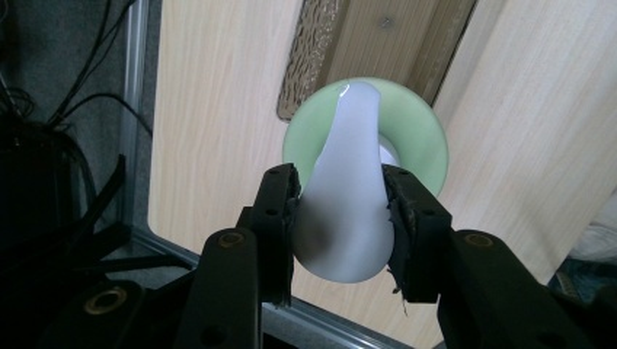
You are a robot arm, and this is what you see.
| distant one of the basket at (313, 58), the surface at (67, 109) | surface at (67, 109) |
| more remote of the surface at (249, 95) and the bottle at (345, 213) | surface at (249, 95) |
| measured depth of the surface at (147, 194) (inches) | 55.0 |
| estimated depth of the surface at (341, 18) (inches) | 14.6 |
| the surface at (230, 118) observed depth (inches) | 18.0 |
